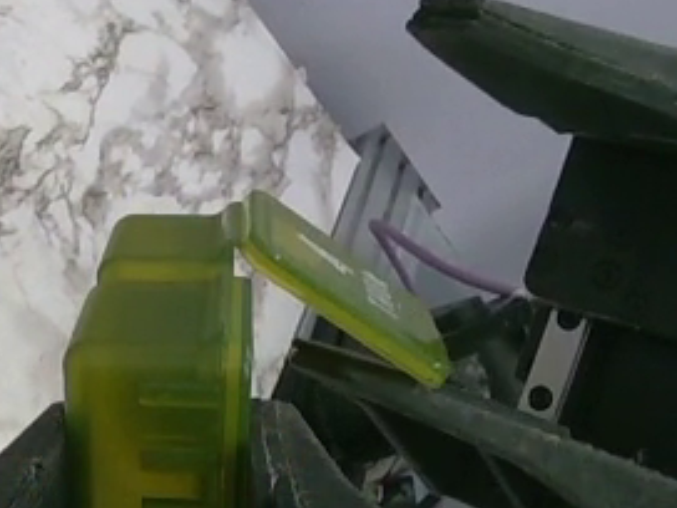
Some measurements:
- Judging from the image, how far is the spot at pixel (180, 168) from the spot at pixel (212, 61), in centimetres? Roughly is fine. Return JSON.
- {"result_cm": 11}
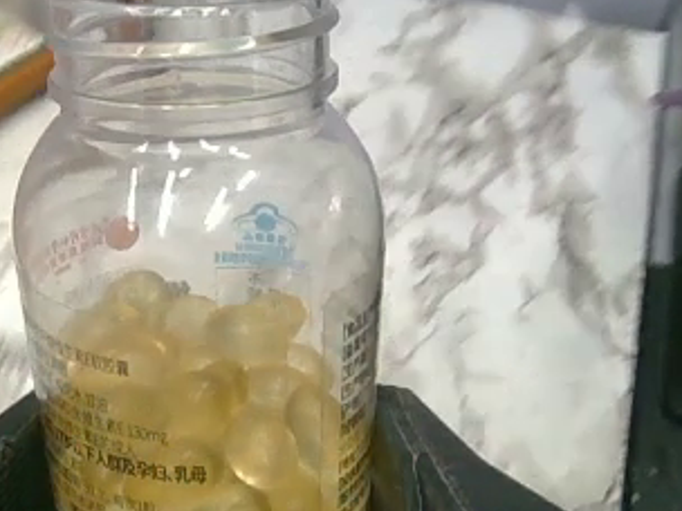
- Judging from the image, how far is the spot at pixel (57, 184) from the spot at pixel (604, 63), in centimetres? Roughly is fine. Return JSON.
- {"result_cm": 62}
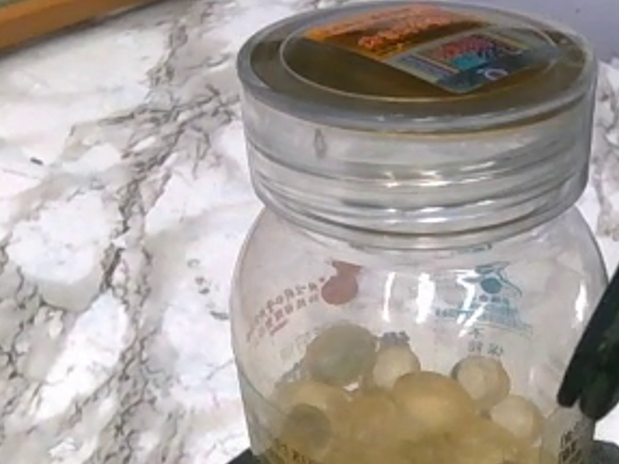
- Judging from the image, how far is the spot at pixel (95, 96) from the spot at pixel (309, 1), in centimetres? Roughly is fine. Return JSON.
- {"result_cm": 20}
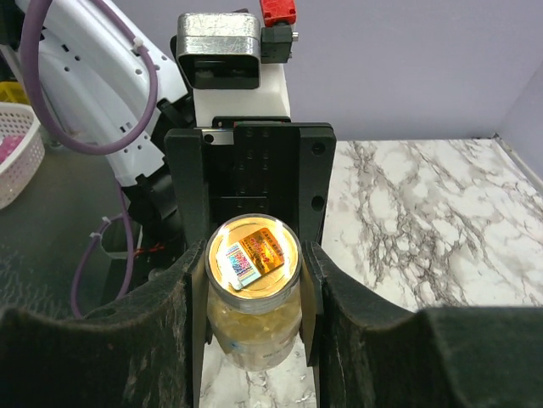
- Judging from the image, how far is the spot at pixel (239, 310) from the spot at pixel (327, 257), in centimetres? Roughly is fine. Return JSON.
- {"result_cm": 4}
